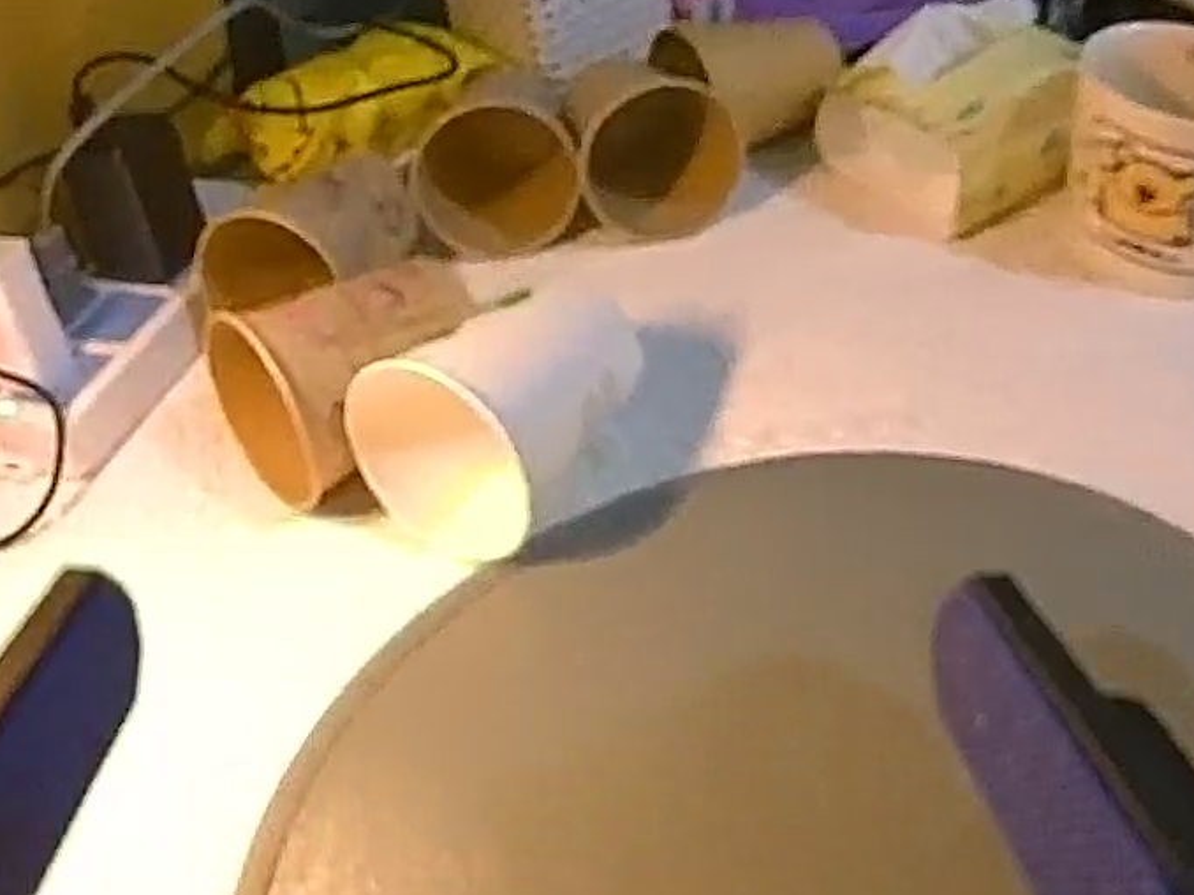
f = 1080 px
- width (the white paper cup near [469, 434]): 6.4 cm
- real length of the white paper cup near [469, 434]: 9.6 cm
